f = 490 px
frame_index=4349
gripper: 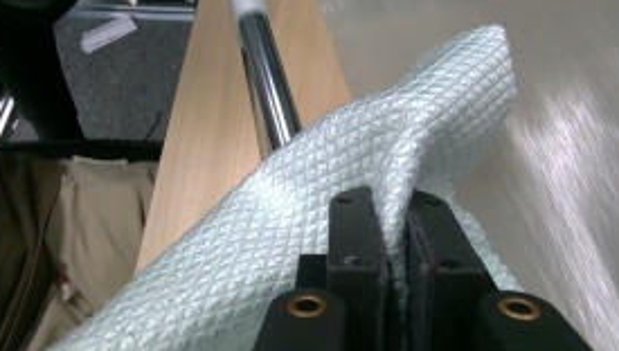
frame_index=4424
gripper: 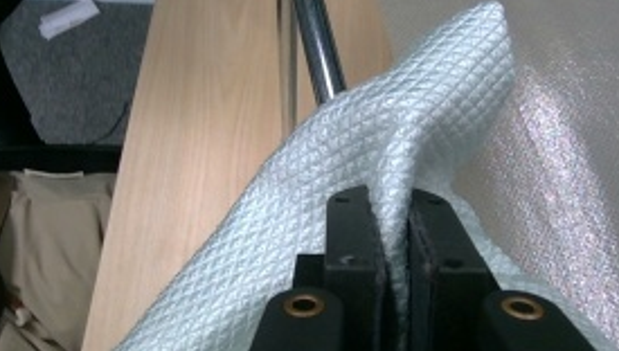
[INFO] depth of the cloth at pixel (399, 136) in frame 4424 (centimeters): 10.9
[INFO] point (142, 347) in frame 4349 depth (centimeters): 8.5
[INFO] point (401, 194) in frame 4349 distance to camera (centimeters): 9.4
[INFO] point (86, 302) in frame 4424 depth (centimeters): 39.3
